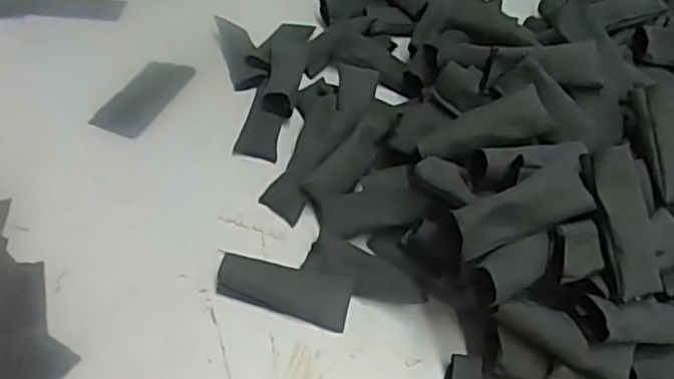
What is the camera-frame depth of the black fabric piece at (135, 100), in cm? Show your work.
Edge pixels: (88, 122), (195, 70)
Physical size across the view ≈ 12.3 cm
Apparent size = √((195 - 88)² + (122 - 70)²) = 119 px
Focal length ≈ 640 px
Distance from the camera = focal length · physical size / apparent size = 640 · 12.3 / 119 = 66.2 cm
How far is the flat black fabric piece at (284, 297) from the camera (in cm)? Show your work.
Edge pixels: (217, 274), (348, 306)
Physical size across the view ≈ 10.6 cm
Apparent size = √((348 - 217)² + (306 - 274)²) = 135 px
Distance from the camera = focal length · physical size / apparent size = 640 · 10.6 / 135 = 50.3 cm
